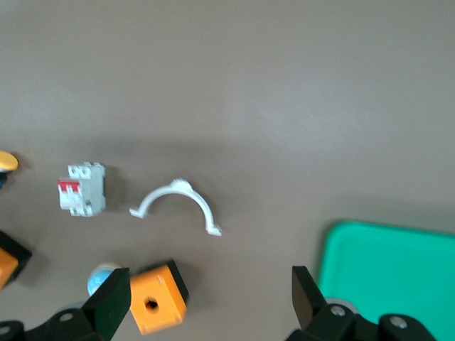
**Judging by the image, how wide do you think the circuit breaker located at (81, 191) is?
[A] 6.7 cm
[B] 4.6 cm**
[A] 6.7 cm

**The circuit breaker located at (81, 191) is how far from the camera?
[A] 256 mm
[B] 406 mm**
[B] 406 mm

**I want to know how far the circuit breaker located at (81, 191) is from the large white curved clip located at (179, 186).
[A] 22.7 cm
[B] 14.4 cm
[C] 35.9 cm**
[B] 14.4 cm

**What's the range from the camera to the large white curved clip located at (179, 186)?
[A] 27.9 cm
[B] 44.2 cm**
[B] 44.2 cm

